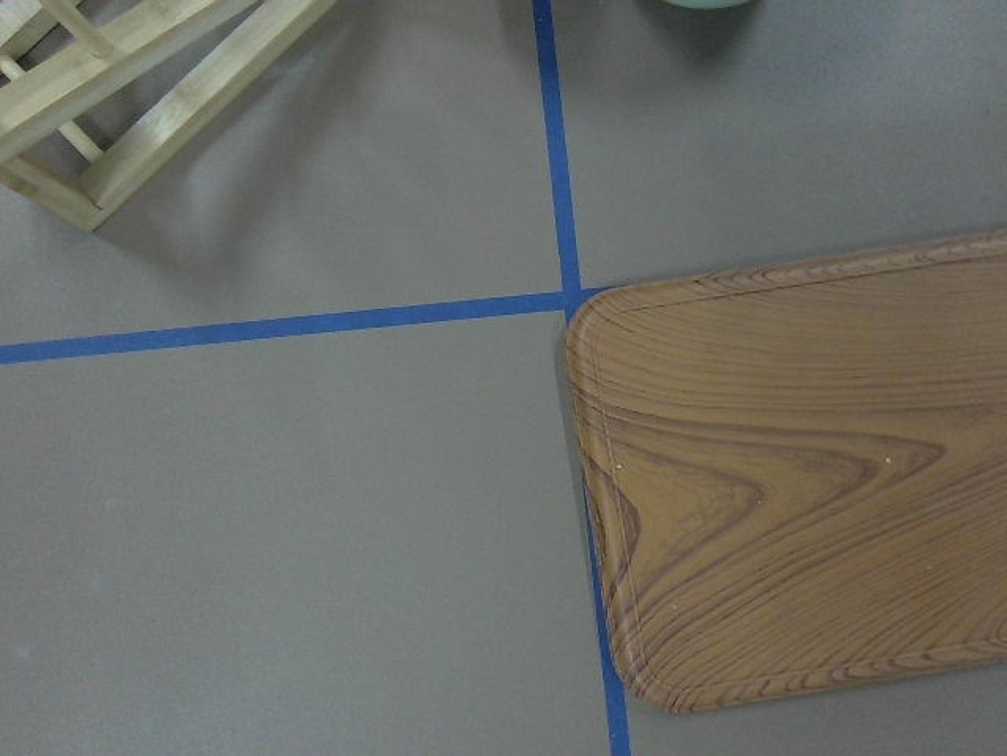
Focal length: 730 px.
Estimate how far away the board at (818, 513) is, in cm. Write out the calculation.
Real span ≈ 21.1 cm
Endpoints: (782, 267), (843, 685)
Span in pixels = √((843 - 782)² + (685 - 267)²) = 422 px
Depth = focal length · real span / span in pixels = 730 · 21.1 / 422 = 36.5 cm
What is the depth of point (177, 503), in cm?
38.1
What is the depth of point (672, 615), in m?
0.364
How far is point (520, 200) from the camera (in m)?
0.395
